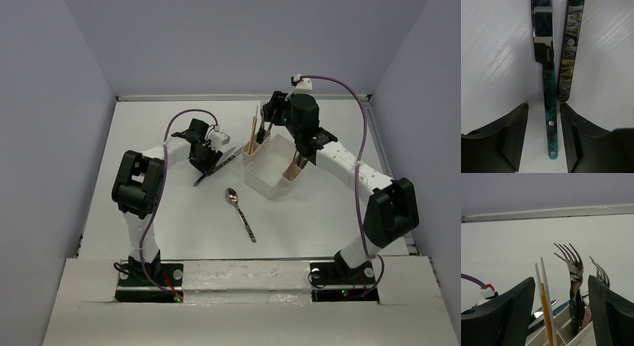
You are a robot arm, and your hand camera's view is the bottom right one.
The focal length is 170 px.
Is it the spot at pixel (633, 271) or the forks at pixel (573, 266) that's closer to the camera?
the forks at pixel (573, 266)
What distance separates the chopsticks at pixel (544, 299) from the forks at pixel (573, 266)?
5.6 cm
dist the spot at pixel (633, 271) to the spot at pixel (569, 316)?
19.7 cm
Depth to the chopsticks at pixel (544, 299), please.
21.4 cm
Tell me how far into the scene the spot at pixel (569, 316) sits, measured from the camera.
27.4 cm
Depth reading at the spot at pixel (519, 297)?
10.4 cm
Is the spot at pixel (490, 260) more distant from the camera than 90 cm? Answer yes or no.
no
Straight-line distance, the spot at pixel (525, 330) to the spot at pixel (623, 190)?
44.2 cm
